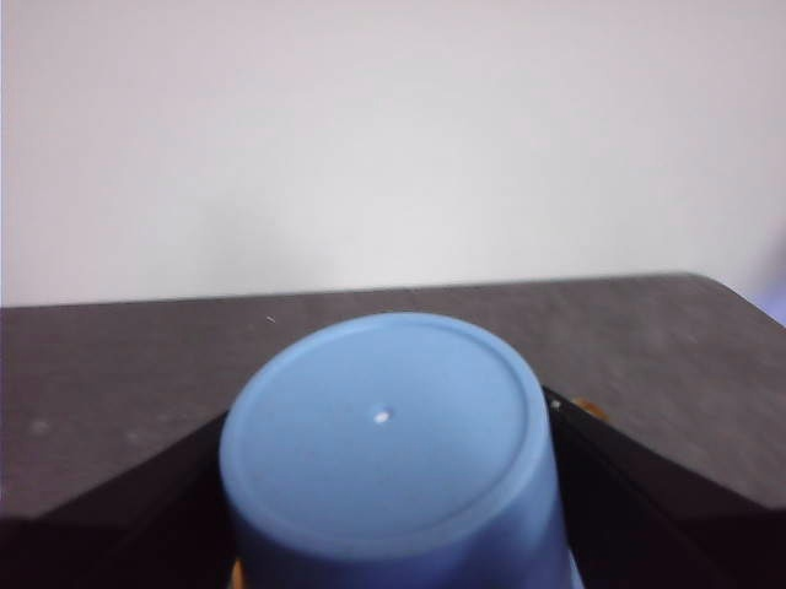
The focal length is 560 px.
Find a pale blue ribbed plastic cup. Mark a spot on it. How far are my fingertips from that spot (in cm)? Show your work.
Where the fingertips would meet: at (401, 407), depth ≈ 13.3 cm
Pale blue ribbed plastic cup: at (388, 454), depth ≈ 8.9 cm
Forward = object depth − fingertip depth = 8.9 − 13.3 = -4.4 cm
Right of the fingertips ≈ -0.2 cm
Down from the fingertips ≈ -0.1 cm
Total distance = √(forward² + right² + down²) = √((-4.4)² + (-0.2)² + (-0.1)²) = 4.4 cm
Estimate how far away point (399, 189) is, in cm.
72.6
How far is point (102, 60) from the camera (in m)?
0.566
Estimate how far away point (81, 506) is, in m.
0.082
